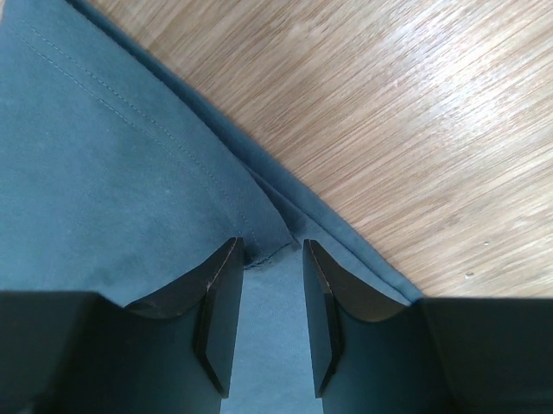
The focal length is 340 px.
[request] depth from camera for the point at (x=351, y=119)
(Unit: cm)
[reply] 13.6 centimetres
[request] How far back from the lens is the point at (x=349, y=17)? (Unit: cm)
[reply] 11.8 centimetres
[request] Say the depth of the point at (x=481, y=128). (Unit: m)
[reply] 0.132 metres
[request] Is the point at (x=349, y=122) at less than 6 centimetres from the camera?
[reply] no
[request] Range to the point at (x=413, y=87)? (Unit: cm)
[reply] 12.8 centimetres
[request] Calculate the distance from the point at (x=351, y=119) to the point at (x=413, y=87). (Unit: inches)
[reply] 1.0 inches
